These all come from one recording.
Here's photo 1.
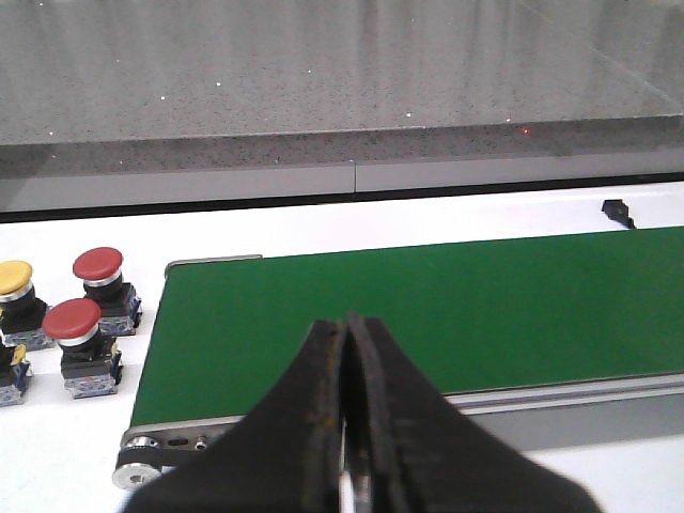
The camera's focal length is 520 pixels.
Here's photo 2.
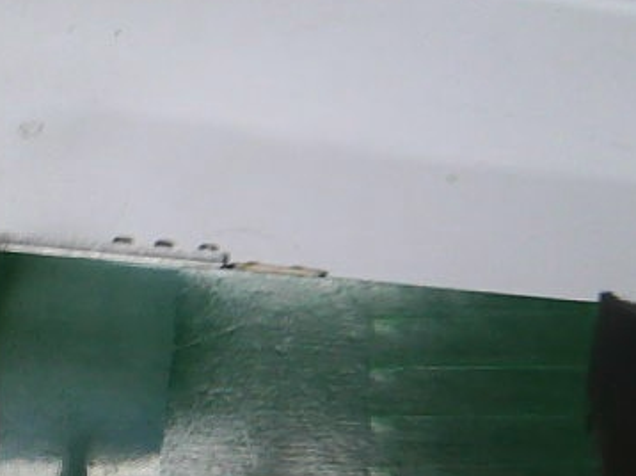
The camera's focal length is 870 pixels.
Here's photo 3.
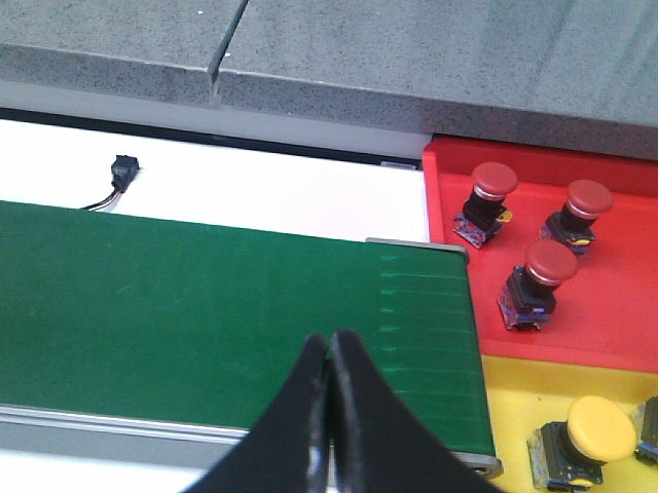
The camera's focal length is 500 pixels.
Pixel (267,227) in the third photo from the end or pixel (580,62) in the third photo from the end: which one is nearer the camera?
pixel (267,227) in the third photo from the end

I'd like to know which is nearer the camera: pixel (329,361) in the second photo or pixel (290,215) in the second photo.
pixel (329,361) in the second photo

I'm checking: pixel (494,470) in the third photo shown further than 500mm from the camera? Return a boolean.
false

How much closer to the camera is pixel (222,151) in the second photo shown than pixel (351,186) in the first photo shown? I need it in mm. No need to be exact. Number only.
267

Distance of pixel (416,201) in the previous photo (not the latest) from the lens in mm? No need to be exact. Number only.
373

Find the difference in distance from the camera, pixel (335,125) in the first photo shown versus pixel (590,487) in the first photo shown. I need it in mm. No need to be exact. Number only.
230

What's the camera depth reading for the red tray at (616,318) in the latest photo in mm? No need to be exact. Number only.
434

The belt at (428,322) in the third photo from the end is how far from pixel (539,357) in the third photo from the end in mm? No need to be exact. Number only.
77

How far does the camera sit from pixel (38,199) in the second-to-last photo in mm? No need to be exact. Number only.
341

